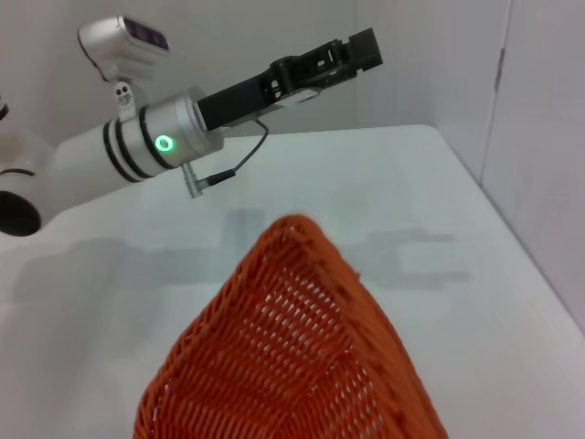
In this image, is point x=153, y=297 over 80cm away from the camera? No
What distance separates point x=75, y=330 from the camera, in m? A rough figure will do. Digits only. 0.53
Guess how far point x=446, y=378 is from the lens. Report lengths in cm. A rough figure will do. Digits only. 46
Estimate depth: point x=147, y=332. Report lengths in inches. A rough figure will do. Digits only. 21
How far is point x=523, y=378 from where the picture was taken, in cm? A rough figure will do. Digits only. 46
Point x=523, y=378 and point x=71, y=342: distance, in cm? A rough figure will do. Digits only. 40
